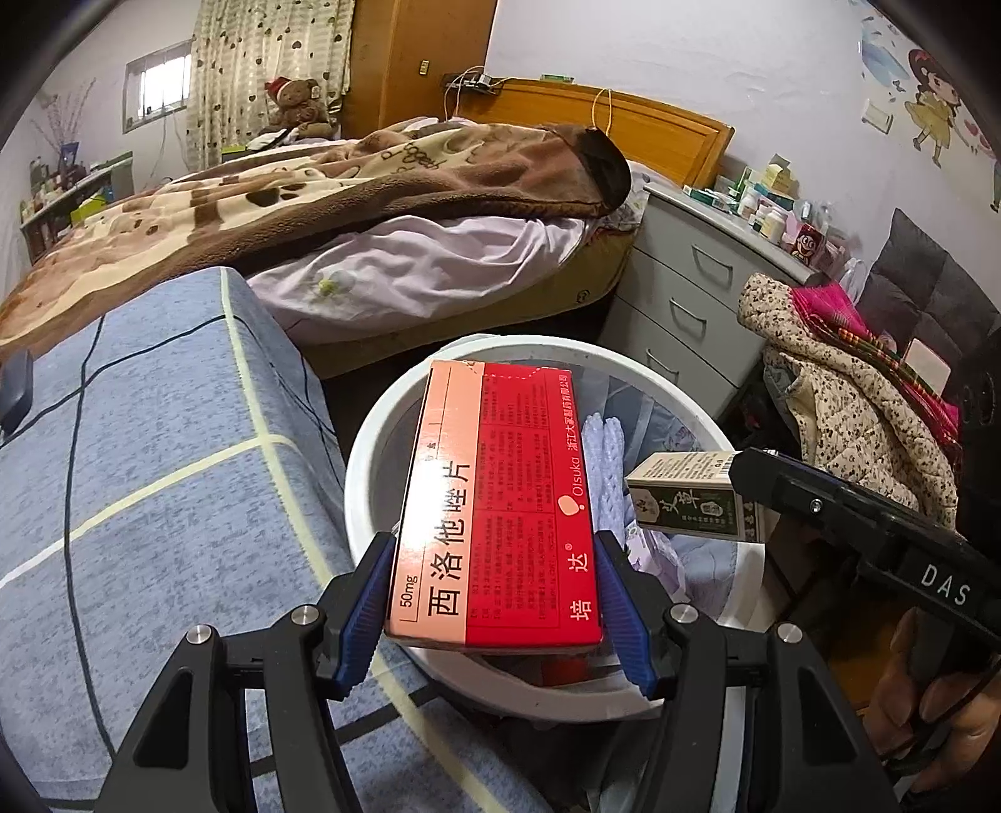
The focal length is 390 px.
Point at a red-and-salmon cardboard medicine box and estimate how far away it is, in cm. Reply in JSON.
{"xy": [495, 548], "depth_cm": 10.6}
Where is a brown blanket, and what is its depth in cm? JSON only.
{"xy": [251, 212], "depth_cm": 57.0}
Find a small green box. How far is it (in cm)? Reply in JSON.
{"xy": [682, 492], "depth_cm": 16.9}
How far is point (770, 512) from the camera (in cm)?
12.9
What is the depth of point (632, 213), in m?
0.723
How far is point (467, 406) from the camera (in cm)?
13.9
